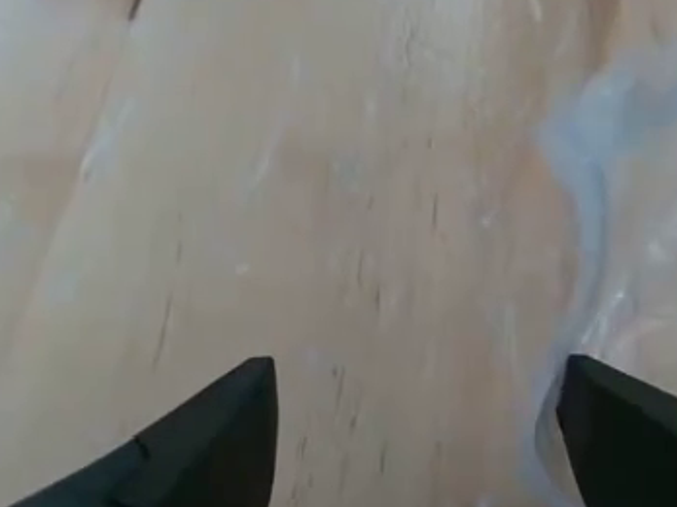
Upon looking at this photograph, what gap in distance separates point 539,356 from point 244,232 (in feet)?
0.23

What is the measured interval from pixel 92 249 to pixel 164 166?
0.082ft

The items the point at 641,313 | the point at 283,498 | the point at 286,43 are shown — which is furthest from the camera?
the point at 286,43

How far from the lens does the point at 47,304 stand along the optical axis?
131 mm

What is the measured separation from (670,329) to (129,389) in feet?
0.39

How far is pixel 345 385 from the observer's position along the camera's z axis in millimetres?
129

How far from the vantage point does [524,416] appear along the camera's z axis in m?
0.13

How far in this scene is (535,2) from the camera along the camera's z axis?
0.18 metres

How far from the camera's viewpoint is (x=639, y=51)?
0.17 m

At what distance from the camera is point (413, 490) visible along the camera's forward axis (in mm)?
122

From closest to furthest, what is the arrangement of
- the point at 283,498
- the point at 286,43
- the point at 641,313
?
1. the point at 283,498
2. the point at 641,313
3. the point at 286,43

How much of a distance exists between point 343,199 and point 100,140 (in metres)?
0.06

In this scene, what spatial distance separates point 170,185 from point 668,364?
0.12 m

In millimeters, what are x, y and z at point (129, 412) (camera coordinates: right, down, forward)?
(-41, 31, 123)

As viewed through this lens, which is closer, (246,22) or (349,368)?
(349,368)

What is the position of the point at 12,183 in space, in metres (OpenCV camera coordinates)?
(-0.071, -0.015, 0.141)

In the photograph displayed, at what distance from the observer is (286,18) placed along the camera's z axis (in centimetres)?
16.8

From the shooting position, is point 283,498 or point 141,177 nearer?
point 283,498

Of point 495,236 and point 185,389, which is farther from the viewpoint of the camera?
point 495,236

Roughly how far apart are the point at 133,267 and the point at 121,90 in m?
0.05

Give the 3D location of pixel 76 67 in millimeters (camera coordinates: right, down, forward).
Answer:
(-63, -45, 155)

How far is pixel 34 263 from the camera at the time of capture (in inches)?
5.28

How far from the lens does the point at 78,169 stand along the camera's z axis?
0.473 feet
